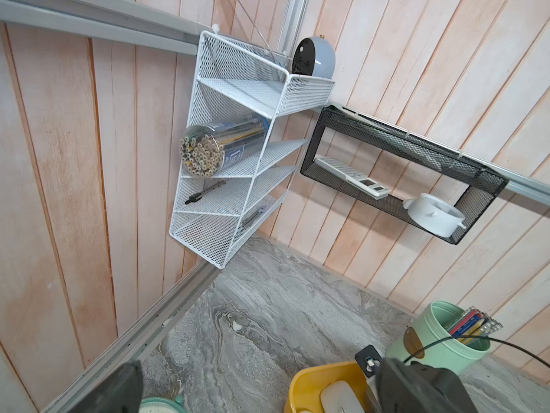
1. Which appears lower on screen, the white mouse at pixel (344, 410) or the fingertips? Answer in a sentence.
The white mouse at pixel (344, 410) is lower in the camera image.
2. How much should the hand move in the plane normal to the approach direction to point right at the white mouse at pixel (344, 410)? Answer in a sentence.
In the plane at right angles to the fingers, the tool must move to align with the white mouse at pixel (344, 410) by 13.1 cm right and 32.3 cm down.
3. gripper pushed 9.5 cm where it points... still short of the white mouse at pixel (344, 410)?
Yes
